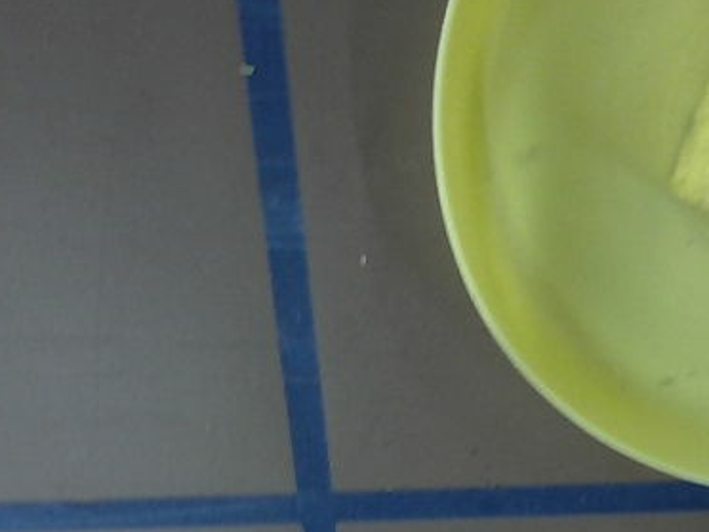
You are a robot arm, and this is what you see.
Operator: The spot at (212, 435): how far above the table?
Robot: 0.0 centimeters
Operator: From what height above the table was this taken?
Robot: 22.2 centimeters
